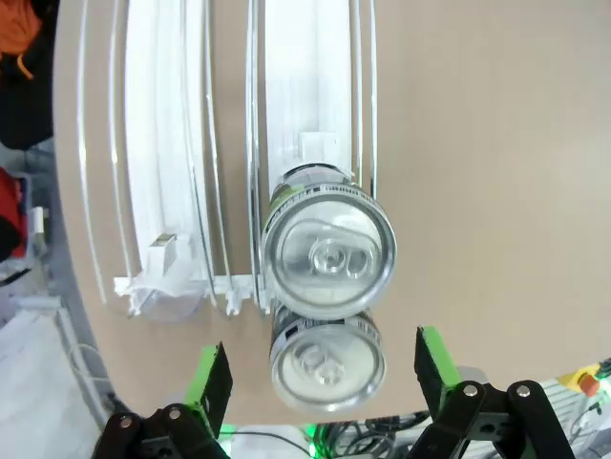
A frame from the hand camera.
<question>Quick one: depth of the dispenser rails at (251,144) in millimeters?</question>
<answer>262 millimeters from the camera.</answer>
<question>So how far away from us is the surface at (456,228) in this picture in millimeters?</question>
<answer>Its depth is about 293 millimeters.</answer>
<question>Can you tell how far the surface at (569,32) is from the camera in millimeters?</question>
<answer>Close to 237 millimeters.</answer>
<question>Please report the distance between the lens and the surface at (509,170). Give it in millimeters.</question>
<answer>279 millimeters, roughly.</answer>
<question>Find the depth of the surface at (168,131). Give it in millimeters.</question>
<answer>Roughly 254 millimeters from the viewpoint.</answer>
